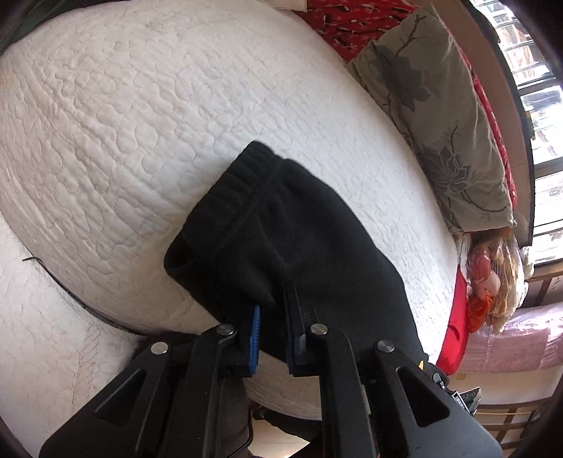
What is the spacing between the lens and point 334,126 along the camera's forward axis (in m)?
0.251

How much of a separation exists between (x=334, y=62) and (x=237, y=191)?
382 mm

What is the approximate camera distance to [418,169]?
428 millimetres

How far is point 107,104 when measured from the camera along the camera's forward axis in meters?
0.114

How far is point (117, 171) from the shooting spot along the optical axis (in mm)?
128

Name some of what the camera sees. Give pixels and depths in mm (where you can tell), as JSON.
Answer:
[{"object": "black pants", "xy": [299, 254]}, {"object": "white mattress", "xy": [148, 116], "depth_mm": 135}]

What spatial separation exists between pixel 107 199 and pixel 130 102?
81mm

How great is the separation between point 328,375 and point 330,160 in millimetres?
223

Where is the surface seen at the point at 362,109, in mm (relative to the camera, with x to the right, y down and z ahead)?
(160, -214, 314)

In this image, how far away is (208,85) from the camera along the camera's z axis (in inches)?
6.34

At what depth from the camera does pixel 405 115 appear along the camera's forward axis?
389 mm

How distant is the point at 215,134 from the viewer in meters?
0.162

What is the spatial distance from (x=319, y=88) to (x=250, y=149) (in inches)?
7.65

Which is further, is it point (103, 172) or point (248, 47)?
point (248, 47)

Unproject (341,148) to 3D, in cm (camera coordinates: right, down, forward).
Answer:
(8.8, -10.5, 24.9)

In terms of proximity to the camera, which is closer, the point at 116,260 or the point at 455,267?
the point at 116,260

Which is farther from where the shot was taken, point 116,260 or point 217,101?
point 217,101

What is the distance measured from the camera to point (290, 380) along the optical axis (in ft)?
0.699
